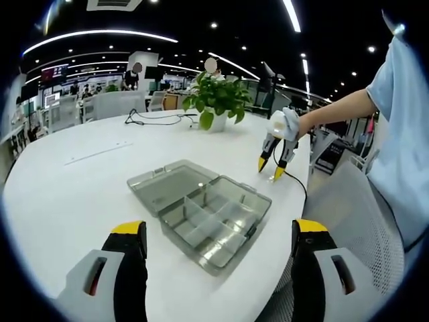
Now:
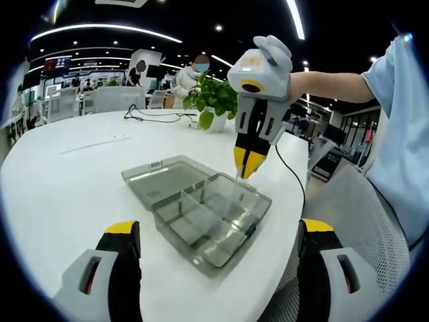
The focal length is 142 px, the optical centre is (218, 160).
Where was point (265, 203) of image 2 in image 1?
[265, 204]
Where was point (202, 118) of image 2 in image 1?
[202, 119]
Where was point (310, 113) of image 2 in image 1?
[311, 104]
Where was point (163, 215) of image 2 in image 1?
[169, 221]
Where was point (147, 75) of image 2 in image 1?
[145, 77]
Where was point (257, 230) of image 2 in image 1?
[258, 231]
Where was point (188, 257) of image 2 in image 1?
[193, 258]
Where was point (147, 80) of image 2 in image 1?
[145, 81]
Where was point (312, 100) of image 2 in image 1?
[312, 92]
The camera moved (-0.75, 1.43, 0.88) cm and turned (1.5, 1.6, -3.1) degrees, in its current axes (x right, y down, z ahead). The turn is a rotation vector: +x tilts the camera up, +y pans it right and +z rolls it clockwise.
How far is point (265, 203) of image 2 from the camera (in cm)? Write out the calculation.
Same point in image 1: (265, 204)
Lens distortion: small
Corrected for the turn = (265, 204) rotated by (-1.5, -1.6, 3.1) degrees = (258, 210)
Parallax in x = 258 − 265 = -7 px, too small to triangulate
Estimated depth ≈ 23.0 cm
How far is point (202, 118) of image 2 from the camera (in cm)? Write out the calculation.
Same point in image 1: (202, 119)
Lens distortion: small
Corrected for the turn = (202, 119) rotated by (-1.5, -1.6, 3.1) degrees = (200, 122)
Parallax in y = 122 − 118 = 4 px, too small to triangulate
Estimated depth ≈ 64.4 cm
